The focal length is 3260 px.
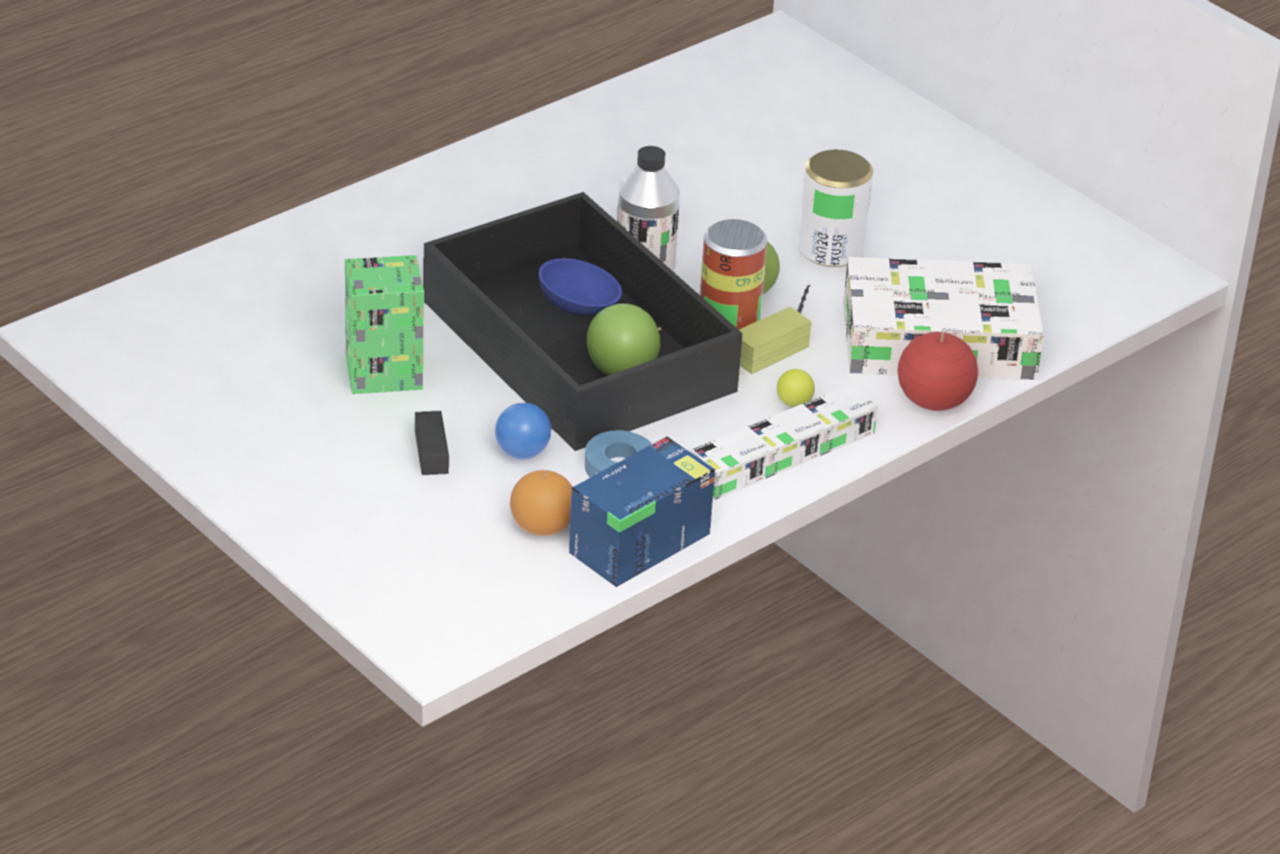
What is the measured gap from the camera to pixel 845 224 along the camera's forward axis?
3.52m

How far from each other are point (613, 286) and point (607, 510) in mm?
402

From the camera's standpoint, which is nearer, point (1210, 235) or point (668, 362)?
point (668, 362)

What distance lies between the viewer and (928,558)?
4.17 metres

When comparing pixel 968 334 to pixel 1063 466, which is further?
pixel 1063 466

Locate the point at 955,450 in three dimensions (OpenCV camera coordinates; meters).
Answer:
(0.392, 0.029, 4.049)

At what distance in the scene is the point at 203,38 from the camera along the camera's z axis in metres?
5.41

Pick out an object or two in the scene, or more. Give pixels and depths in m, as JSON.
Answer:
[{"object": "bowl", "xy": [578, 286], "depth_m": 3.417}]

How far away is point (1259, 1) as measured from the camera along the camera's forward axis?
5.67 m

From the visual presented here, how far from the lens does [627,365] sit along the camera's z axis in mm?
3328

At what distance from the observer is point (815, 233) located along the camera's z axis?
11.589 ft

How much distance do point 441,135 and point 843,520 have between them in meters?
1.24

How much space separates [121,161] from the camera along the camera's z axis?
200.78 inches

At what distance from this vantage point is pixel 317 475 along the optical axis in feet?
10.58

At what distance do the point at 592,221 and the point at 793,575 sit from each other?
1004 millimetres

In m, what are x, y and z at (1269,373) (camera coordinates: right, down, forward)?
(0.926, -0.079, 4.797)

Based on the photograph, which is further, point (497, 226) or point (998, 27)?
point (998, 27)

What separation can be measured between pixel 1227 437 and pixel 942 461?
75.1cm
